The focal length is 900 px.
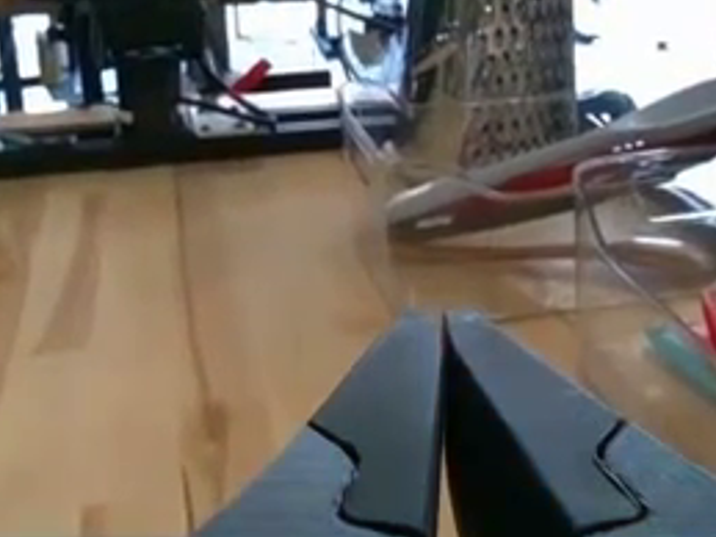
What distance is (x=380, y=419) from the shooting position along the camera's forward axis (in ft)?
0.251

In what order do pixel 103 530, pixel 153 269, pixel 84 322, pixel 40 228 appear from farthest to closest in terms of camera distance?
pixel 40 228
pixel 153 269
pixel 84 322
pixel 103 530

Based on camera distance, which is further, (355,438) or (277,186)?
(277,186)

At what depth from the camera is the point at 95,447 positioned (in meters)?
0.429

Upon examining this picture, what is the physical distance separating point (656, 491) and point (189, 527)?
13.48 inches

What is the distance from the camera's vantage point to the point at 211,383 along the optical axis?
47.5cm

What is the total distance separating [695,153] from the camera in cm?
53.3

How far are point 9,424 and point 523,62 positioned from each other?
1.346 ft

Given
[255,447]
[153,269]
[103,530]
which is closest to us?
[103,530]

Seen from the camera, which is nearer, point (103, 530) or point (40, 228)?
point (103, 530)

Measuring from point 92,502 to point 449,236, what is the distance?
299 millimetres

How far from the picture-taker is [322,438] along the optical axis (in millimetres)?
74

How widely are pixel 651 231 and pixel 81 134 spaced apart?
490mm

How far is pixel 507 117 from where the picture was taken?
646mm

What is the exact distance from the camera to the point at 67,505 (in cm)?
39.5

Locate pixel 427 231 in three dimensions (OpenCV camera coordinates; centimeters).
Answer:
(4.6, -2.6, 59.8)

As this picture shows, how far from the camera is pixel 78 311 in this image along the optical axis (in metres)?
0.544

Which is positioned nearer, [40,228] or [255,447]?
[255,447]

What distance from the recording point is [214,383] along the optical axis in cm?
47.5

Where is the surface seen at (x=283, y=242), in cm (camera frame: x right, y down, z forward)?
(-5.1, -1.9, 62.4)

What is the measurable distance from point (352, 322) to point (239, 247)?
0.416ft

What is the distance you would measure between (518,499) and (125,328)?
0.474 m

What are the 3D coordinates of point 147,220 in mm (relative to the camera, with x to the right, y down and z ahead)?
(-153, -36, 659)
